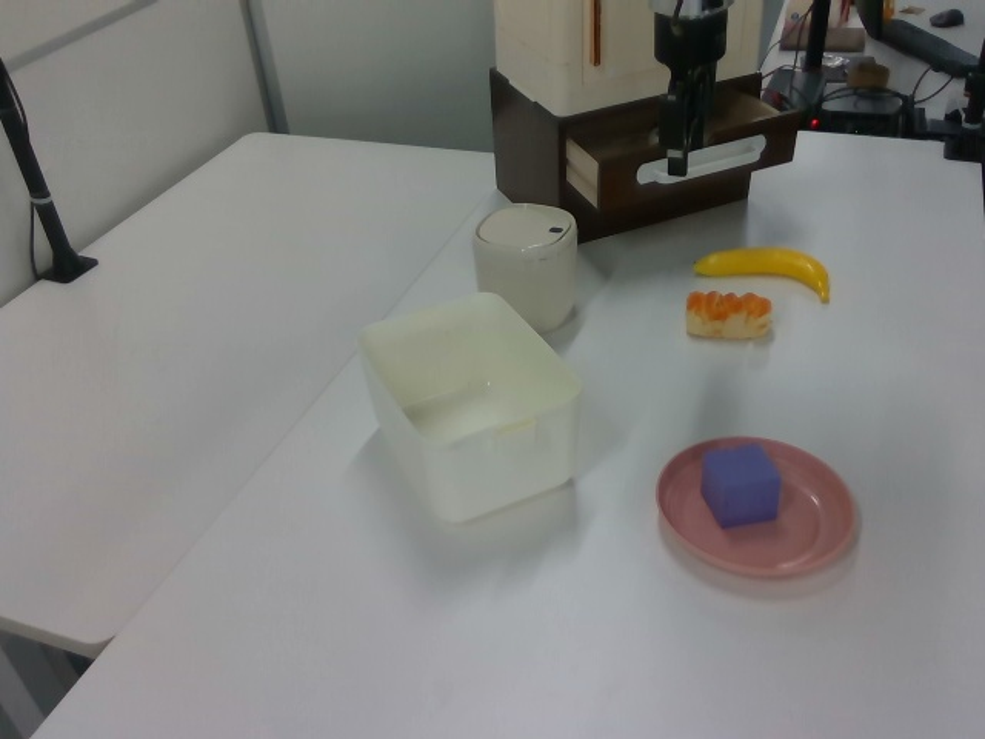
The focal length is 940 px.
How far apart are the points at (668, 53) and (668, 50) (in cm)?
0.3
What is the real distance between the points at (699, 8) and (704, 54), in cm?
5.2
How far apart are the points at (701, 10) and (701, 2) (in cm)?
0.8
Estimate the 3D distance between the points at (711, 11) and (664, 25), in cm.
5.2
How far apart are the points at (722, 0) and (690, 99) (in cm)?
10.6
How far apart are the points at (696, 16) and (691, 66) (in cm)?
5.5
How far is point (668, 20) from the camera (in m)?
0.978
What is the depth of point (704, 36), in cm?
95.9
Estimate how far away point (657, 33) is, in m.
0.985
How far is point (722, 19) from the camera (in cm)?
96.7
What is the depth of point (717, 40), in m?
0.971
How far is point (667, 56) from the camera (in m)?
0.985
